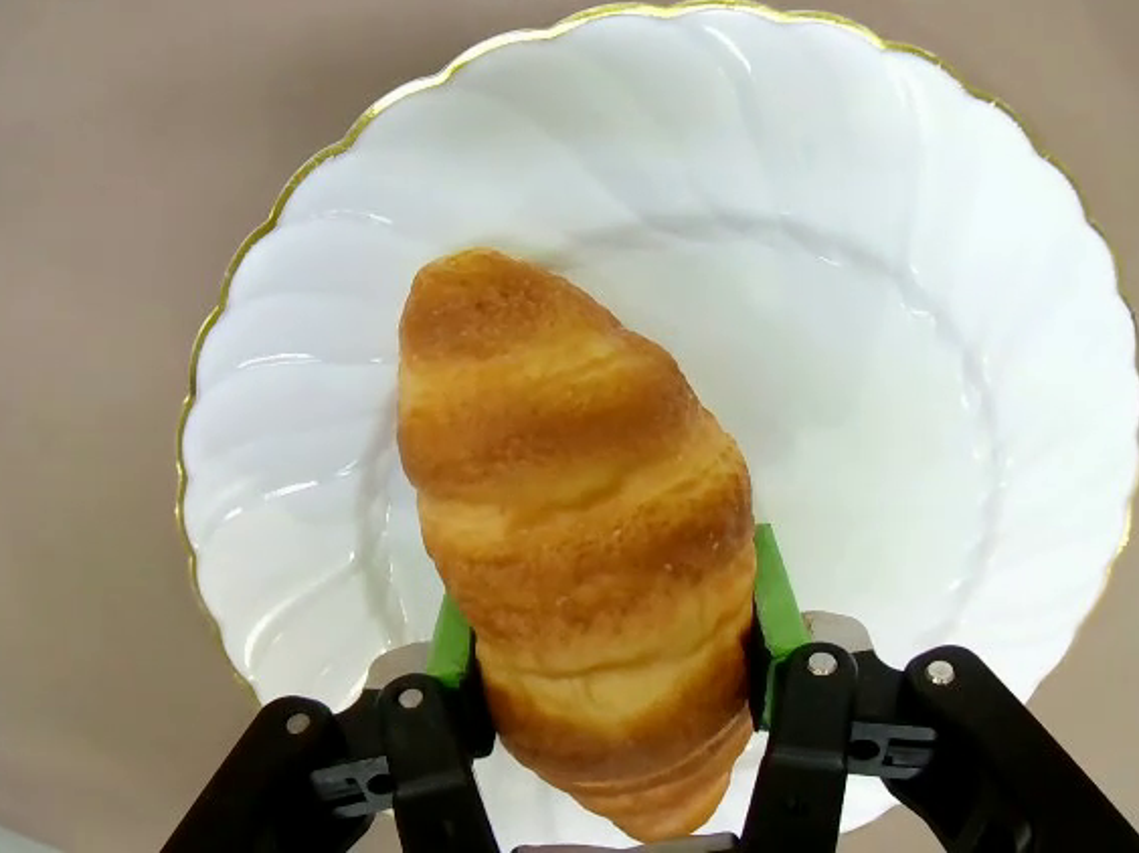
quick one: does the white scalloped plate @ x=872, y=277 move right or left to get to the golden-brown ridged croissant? left
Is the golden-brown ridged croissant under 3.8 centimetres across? no
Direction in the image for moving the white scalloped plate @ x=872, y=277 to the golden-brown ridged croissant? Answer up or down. down
